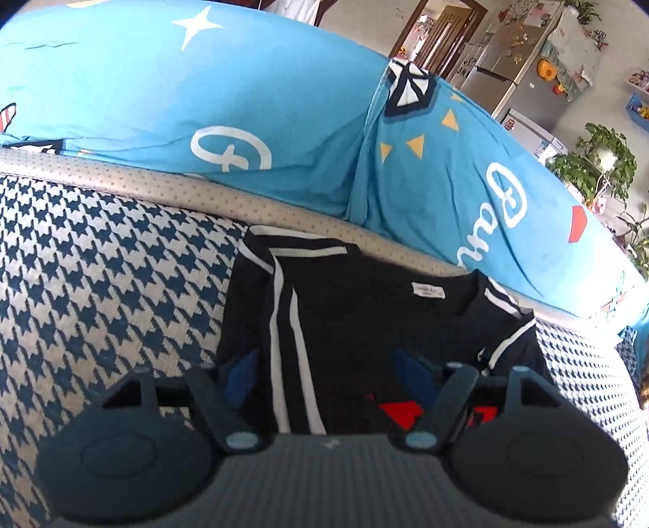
Tell me the distance from the camera to the point at (100, 200). Answer: About 0.198 m
Depth reading at the blue cover at (284, 122)? Answer: About 0.231 m
camera to the point at (159, 475) distance pls Answer: About 0.044 m
What's the z-distance of the point at (205, 146) from the camera? Answer: About 0.232 m
Let me know whether the point at (359, 125) is farther from the camera than 0.2 m. Answer: Yep
0.13 m — is the point at (414, 95) closer than that to the camera? Answer: Nope
Checking: how far is the point at (419, 179) from my camera right now? Answer: About 0.273 m
What is the depth value of the point at (549, 314)? Answer: About 0.379 m
